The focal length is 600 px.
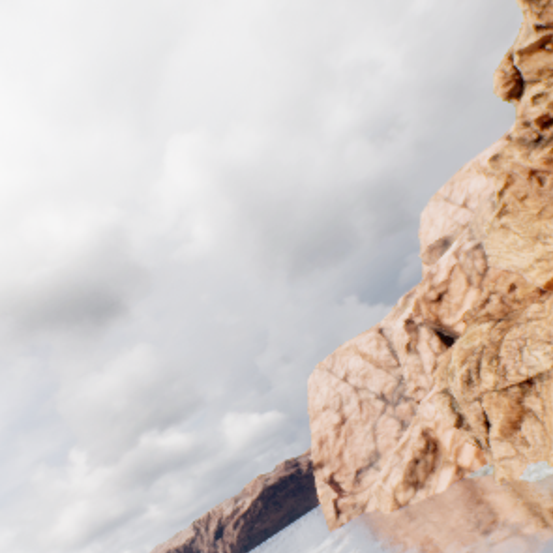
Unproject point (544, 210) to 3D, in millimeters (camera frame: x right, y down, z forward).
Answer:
(25834, -5664, 65903)

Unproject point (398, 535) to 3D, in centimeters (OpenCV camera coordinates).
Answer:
(1416, 3131, 7072)

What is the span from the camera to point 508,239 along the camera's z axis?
232ft

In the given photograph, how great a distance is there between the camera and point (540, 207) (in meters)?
66.1

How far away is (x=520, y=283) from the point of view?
77589 mm

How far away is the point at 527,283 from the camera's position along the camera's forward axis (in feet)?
253

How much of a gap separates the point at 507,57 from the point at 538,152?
873 centimetres

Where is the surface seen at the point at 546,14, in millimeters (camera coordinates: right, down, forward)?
(17011, -16511, 45375)

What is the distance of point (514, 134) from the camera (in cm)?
6575

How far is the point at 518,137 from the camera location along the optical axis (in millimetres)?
64772

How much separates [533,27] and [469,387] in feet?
124

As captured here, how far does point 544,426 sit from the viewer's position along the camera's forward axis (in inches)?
2480

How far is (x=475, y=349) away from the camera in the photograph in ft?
241

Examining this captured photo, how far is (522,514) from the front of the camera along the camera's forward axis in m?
51.3
